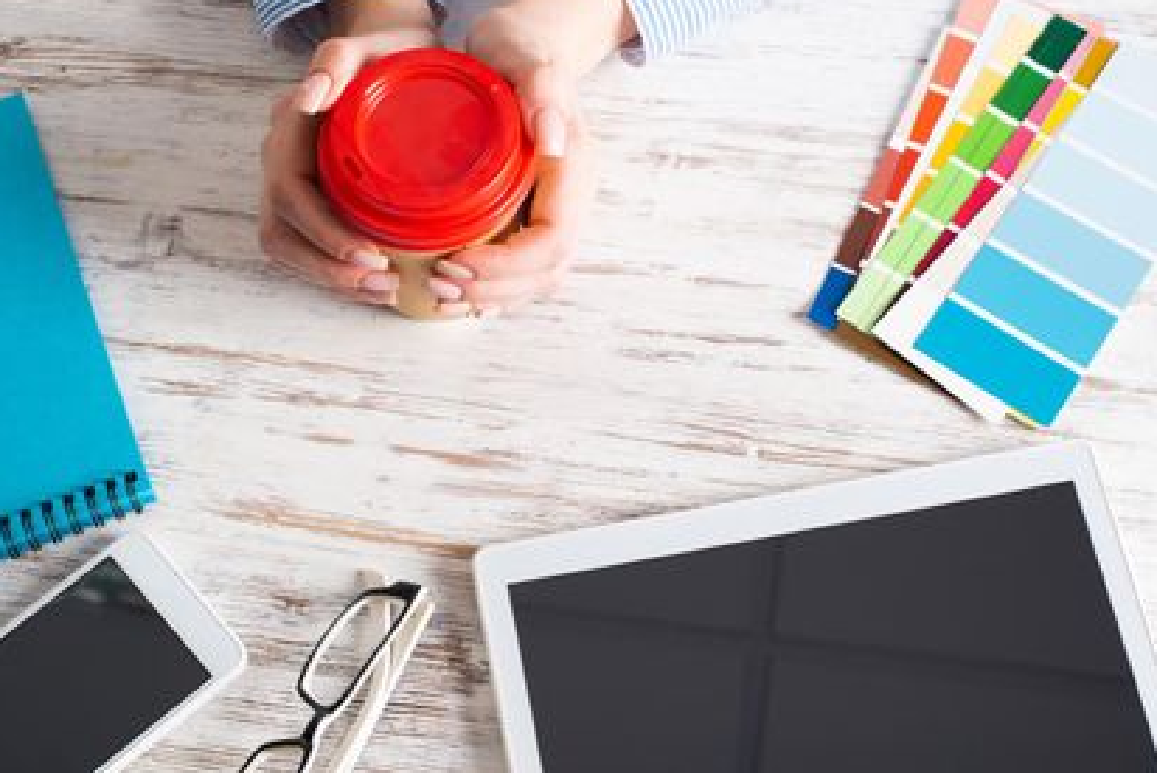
Along whichever side is longest, how long is the glasses lens at x=349, y=650?
A) 11.7 centimeters B) 7.6 centimeters C) 4.9 centimeters D) 18.2 centimeters
=> C) 4.9 centimeters
Let me know the depth of the blue color swatch at x=1082, y=234.
A) 40.2 centimeters B) 19.1 centimeters C) 9.1 centimeters D) 84.7 centimeters
=> D) 84.7 centimeters
check: width of the disposable coffee cup at x=425, y=161 < 20 centimeters?
A) No B) Yes
=> B) Yes
In terms of depth, which comes first from the camera: the disposable coffee cup at x=425, y=161 or the paint color sample card at x=1023, y=206?
A) the paint color sample card B) the disposable coffee cup
=> B) the disposable coffee cup
